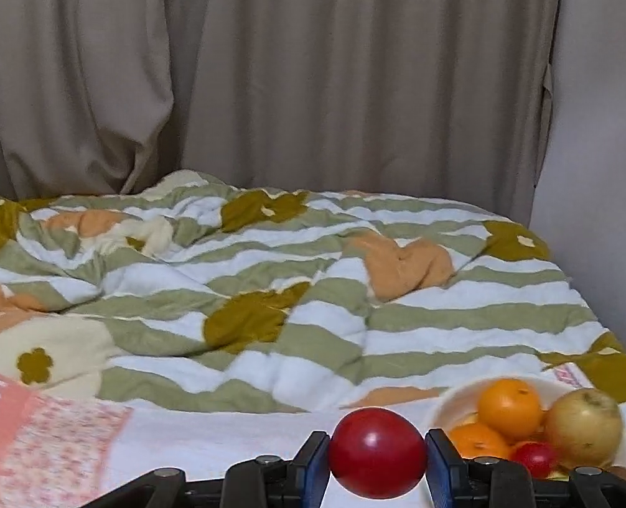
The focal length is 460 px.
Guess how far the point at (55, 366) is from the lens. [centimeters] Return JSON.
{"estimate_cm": 66.6}
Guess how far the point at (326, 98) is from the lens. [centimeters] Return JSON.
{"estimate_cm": 134.5}
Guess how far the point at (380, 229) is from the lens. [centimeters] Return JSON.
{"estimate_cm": 112.2}
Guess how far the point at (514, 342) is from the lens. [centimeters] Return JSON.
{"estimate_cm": 75.6}
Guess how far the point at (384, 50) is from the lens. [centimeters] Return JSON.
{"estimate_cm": 126.1}
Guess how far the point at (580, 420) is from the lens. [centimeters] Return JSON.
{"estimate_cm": 30.1}
